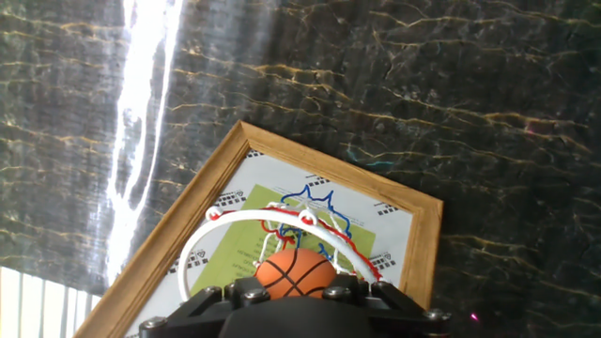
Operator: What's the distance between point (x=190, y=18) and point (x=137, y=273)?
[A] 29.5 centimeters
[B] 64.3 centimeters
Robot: A
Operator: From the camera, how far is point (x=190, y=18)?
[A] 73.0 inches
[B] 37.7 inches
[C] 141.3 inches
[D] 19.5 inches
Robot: D
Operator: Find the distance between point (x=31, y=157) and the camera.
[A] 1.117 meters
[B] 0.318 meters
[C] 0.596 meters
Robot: C
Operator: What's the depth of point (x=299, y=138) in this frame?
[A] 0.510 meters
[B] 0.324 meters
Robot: A
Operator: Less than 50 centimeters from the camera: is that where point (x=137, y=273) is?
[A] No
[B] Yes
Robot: B
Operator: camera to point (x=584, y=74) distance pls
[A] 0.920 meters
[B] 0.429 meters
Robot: B
